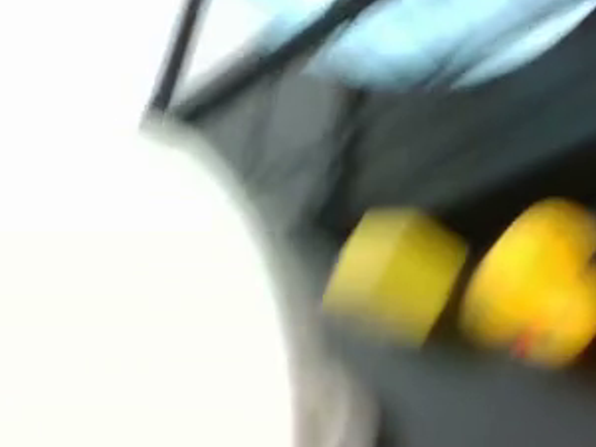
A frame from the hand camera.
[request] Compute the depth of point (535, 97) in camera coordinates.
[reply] That's 0.512 m.
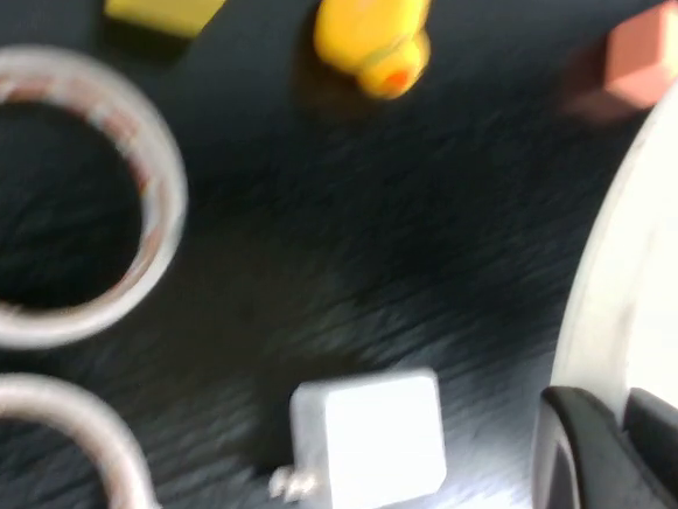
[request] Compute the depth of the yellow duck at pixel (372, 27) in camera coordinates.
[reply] That's 0.307 m.
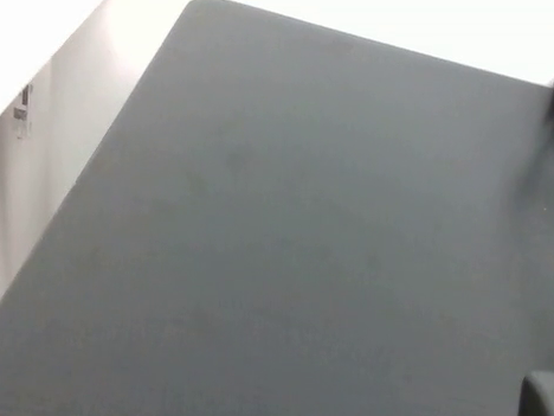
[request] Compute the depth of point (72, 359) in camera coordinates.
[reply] That's 0.313 m.
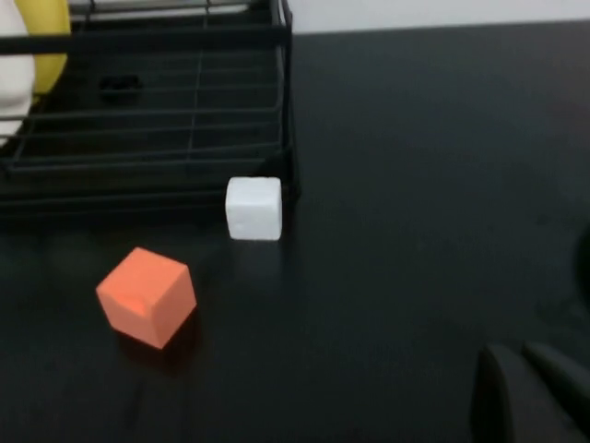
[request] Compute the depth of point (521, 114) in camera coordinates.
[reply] That's 0.503 m.
